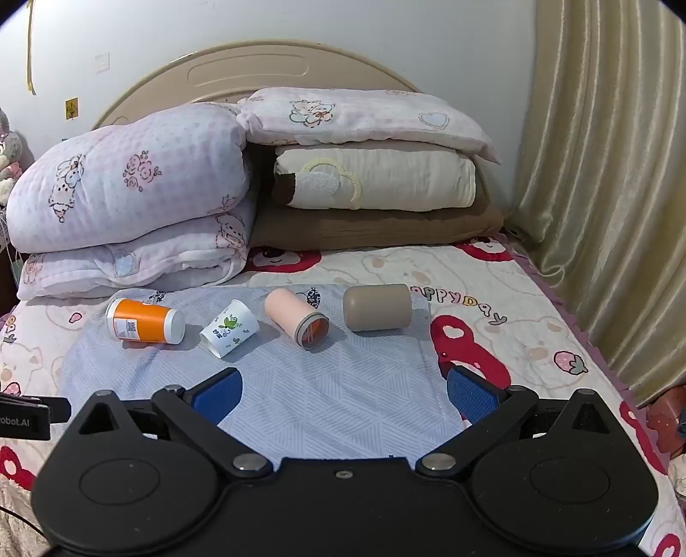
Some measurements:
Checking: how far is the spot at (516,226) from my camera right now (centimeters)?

121.6cm.

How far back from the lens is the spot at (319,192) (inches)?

26.5in.

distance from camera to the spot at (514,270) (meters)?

0.744m.

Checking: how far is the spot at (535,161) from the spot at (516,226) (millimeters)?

314mm.

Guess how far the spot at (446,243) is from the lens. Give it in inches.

31.9in.

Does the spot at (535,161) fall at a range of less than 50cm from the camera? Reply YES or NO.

NO.

